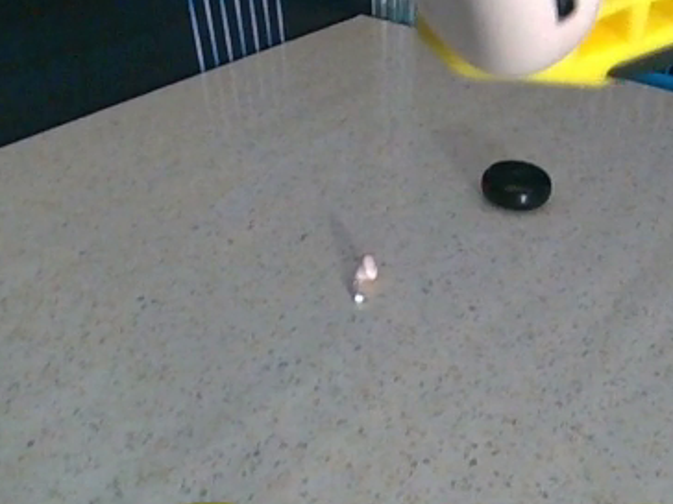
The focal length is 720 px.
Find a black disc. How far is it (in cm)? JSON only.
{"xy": [518, 187], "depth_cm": 49.0}
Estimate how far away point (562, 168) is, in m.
0.550
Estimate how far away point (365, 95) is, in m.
0.663
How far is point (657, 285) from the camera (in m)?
0.433
